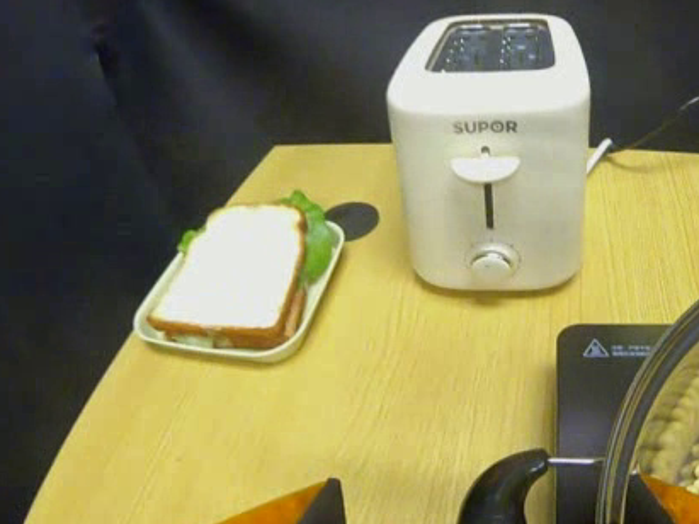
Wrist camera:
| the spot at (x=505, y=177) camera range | 11.1 inches |
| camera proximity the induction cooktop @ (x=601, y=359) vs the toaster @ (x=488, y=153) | The induction cooktop |
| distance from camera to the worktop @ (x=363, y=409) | 11.8 inches |
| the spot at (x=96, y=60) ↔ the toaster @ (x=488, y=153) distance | 21.0 inches |
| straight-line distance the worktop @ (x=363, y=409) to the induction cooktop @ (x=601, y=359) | 5.4 inches |
